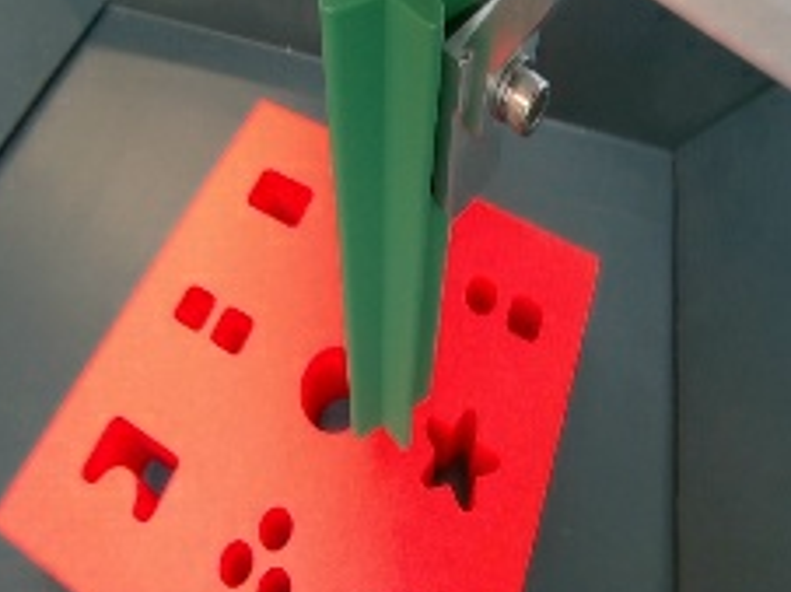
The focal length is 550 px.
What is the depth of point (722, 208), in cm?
35.0
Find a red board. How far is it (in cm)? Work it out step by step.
Location: (197, 485)
Endpoints: (106, 336), (534, 536)
Span in pixels = √((534 − 106)² + (536 − 336)²) = 472 px
True span ≈ 23.0 cm
Depth = focal length × true span ÷ span in pixels = 550 × 23.0 ÷ 472 = 26.8 cm
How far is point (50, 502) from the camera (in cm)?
25.3
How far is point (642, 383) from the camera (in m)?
0.332
